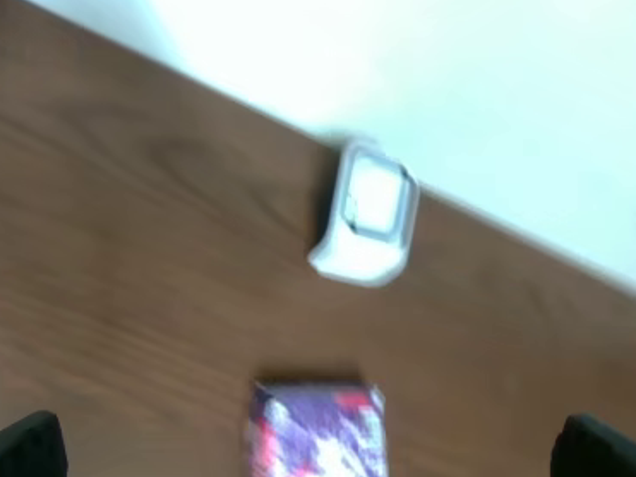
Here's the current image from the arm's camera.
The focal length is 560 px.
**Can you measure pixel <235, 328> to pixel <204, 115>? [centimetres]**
Approximately 23.3 centimetres.

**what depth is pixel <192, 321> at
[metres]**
Somewhere near 0.519 metres.

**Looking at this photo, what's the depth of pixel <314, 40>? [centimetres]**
53.6 centimetres.

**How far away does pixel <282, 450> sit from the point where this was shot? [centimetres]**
Depth: 46.0 centimetres.

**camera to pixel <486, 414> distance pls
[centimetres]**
Roughly 66.0 centimetres from the viewpoint.

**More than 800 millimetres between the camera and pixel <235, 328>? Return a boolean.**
False

